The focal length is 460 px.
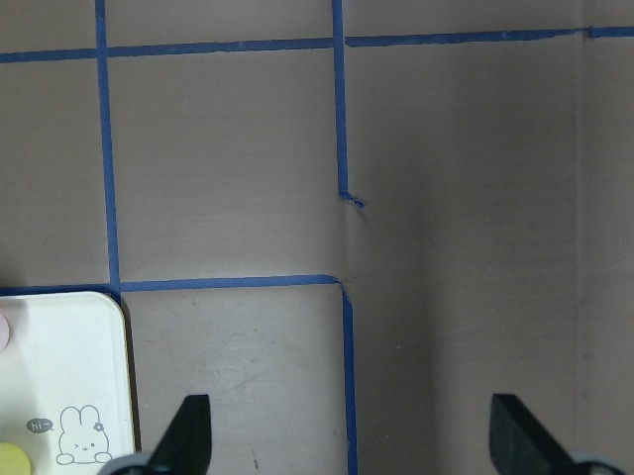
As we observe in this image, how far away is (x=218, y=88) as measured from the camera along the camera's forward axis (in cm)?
46.7

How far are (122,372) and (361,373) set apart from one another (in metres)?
0.250

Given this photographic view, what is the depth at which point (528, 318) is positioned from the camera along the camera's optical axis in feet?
1.566

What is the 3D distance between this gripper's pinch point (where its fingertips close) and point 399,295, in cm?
32.5

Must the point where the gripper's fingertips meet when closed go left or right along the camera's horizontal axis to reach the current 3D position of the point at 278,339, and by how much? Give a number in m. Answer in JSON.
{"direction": "left", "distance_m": 0.055}

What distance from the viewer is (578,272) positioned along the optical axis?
0.475m

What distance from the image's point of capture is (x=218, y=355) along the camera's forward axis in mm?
481

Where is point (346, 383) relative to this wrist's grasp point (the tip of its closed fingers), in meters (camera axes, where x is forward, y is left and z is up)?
(0.322, -0.016, -0.094)

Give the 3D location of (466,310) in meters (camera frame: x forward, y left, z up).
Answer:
(0.477, -0.152, -0.074)

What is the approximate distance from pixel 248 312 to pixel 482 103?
1.057 ft

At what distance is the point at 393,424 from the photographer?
19.06 inches

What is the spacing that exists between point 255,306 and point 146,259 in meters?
0.123

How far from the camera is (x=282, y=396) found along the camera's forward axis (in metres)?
0.483

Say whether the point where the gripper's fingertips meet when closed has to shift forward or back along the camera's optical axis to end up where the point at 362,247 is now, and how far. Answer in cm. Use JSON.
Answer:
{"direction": "forward", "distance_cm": 31.4}

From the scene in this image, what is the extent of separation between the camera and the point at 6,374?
48.1cm

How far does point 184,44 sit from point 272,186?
16.9cm

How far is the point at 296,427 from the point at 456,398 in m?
0.171

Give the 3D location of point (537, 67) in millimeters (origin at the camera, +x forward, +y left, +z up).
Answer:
(464, -221, 174)

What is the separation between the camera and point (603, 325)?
0.477 m

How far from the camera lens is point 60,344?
47.9 centimetres

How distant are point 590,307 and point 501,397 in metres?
0.406

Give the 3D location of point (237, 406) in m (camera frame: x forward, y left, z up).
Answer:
(0.484, 0.087, -0.176)
